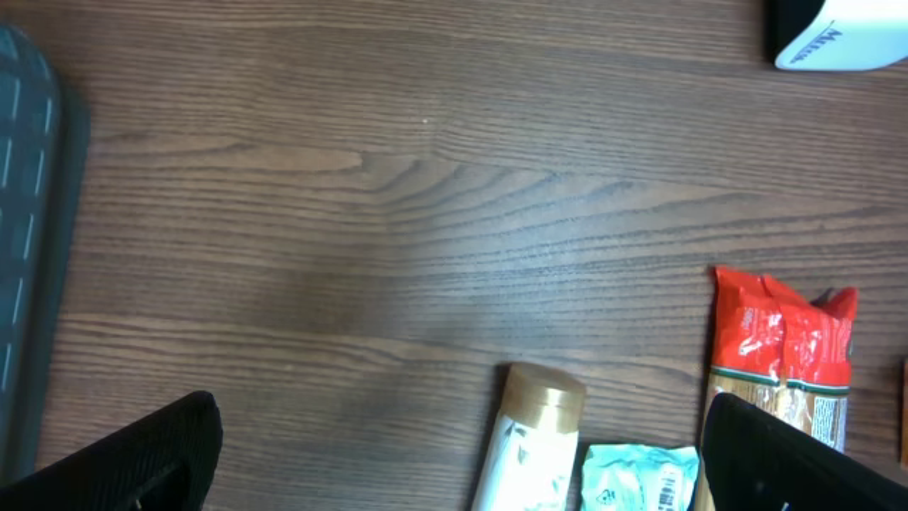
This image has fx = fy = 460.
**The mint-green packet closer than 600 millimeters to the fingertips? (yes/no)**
Yes.

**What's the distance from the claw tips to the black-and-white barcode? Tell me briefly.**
Around 257 millimeters to the black-and-white barcode.

